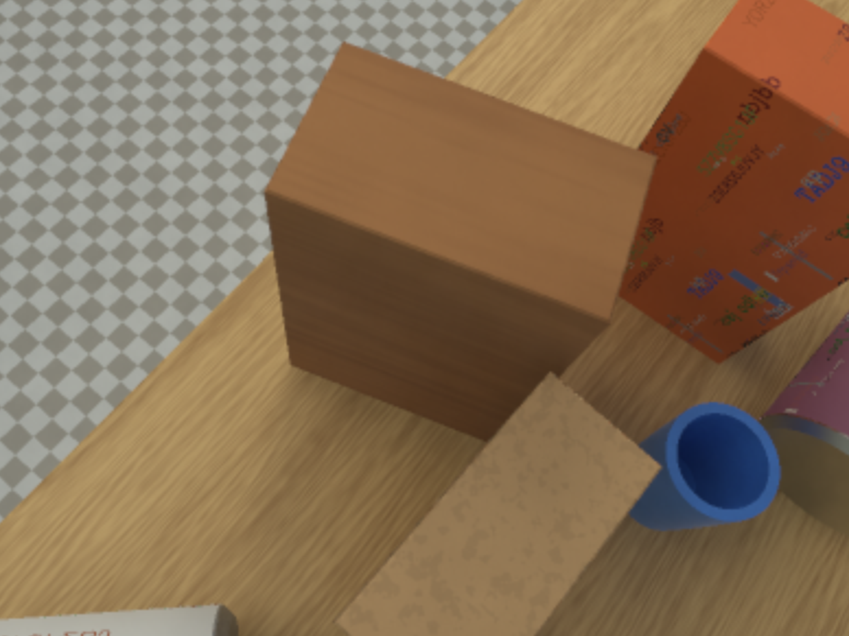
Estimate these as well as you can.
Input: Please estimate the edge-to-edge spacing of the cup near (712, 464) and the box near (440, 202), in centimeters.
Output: 5.5
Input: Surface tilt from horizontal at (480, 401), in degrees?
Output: 90
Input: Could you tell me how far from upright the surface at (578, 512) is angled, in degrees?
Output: 90
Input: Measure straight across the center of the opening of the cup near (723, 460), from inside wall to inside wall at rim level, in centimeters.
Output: 3.7
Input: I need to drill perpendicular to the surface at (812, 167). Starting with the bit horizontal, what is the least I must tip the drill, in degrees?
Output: 0
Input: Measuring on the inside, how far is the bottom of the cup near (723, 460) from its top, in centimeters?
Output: 6.3
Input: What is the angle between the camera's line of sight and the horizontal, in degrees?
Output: 69
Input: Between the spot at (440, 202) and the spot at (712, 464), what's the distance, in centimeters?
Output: 20.8
